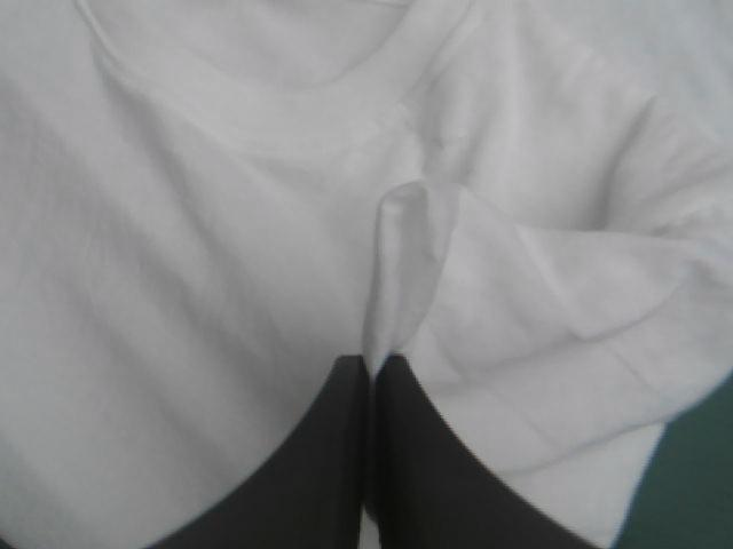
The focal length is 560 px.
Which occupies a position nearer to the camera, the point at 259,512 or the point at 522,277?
the point at 259,512

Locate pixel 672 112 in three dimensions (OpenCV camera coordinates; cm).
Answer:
(10.0, -4.4, 18.5)

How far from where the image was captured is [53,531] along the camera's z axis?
0.202m

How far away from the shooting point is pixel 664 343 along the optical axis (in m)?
0.172

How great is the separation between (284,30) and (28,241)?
0.411ft

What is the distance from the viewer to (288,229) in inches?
7.87

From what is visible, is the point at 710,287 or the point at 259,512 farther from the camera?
the point at 710,287

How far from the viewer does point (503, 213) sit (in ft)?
0.605

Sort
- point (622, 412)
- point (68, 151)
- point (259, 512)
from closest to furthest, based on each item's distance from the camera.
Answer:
1. point (259, 512)
2. point (622, 412)
3. point (68, 151)

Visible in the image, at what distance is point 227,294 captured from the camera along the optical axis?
20.1 cm

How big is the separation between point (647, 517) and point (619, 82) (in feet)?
0.458

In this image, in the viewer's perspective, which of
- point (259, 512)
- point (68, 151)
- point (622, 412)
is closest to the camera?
point (259, 512)

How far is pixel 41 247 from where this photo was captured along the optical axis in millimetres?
215

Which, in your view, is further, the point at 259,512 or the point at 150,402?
the point at 150,402

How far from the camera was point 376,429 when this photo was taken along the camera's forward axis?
0.104m

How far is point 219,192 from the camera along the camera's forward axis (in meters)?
0.205

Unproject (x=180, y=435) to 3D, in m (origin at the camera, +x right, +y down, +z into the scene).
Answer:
(-0.065, 0.066, 0.199)

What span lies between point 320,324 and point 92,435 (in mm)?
92

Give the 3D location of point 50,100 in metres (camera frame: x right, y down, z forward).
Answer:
(-0.121, -0.057, 0.219)

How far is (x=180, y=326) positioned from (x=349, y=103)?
0.100 metres

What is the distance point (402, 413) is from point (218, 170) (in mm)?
140

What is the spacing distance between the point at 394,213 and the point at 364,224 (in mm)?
14

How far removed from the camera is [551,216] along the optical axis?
18.8cm
